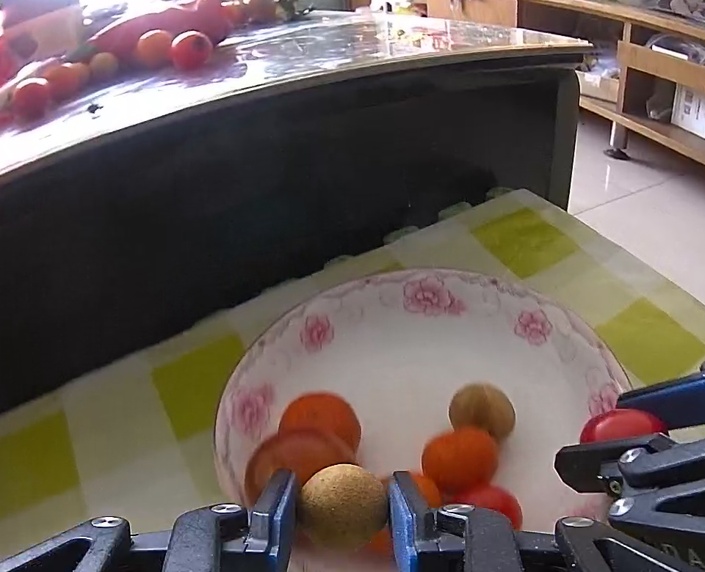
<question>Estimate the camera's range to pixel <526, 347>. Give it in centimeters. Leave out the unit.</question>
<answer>26.1</answer>
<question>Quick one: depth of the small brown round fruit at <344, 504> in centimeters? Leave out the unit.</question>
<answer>13.2</answer>
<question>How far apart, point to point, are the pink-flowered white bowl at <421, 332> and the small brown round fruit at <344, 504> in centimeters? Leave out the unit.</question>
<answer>15.7</answer>
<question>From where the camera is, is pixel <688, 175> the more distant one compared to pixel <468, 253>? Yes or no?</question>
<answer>yes</answer>
